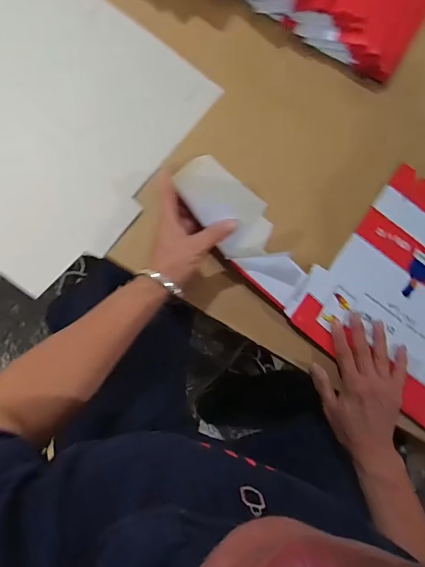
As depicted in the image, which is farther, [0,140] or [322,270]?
[0,140]

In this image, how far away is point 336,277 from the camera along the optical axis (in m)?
0.53

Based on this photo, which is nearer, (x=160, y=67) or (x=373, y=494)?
(x=373, y=494)

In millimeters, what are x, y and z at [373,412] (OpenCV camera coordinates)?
(185, 148, 472)

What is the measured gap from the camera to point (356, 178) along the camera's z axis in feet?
1.86

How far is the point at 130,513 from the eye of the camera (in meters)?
0.21

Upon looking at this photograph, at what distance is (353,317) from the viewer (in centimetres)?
51.8

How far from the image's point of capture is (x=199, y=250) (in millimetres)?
451

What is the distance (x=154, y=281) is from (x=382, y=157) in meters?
0.37

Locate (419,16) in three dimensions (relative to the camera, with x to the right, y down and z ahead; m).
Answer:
(0.314, -0.405, 0.623)

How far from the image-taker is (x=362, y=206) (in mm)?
559

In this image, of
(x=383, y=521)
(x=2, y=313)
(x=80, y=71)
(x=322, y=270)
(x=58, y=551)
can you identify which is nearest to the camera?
(x=58, y=551)

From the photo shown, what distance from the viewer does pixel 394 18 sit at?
0.59 meters

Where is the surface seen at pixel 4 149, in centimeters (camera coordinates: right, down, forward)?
(-30.5, -19.6, 60.1)

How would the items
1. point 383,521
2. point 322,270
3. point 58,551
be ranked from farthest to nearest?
point 322,270 → point 383,521 → point 58,551

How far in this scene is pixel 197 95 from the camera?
57.2cm

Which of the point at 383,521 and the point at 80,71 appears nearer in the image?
the point at 383,521

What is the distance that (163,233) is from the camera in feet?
1.56

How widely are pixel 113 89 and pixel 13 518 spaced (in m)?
0.57

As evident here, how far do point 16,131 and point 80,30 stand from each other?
0.17 m

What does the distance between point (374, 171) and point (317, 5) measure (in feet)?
0.77

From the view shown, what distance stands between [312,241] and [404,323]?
160mm

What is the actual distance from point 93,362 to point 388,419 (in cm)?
33.9
